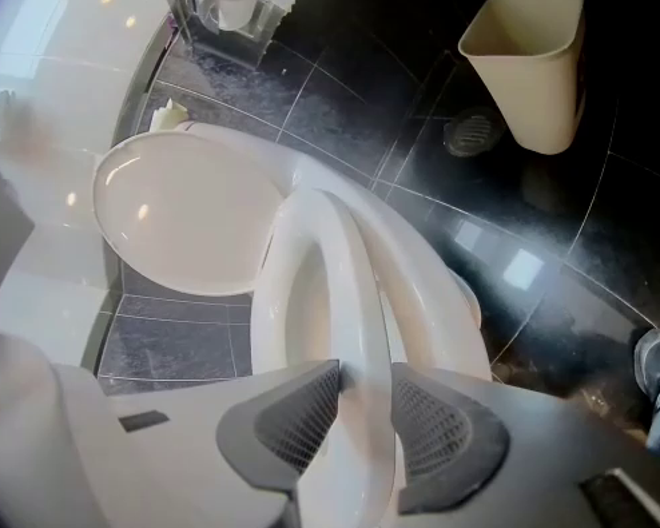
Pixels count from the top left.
The camera depth at point (509, 134) is 36.0 cm.
The distance separating point (270, 262) and point (334, 72) is roughly 62.7 cm.
The camera is separated from point (334, 72) by 50.6 cm.
The difference in camera distance, point (242, 345) minus point (270, 262), is 28.8 cm.
In this photo, of point (490, 293) and point (214, 122), the more distant one is point (214, 122).
The range from the camera to point (289, 166) is 44.0 cm.
Between point (490, 293) and point (214, 122), the distance is 86.9 cm.
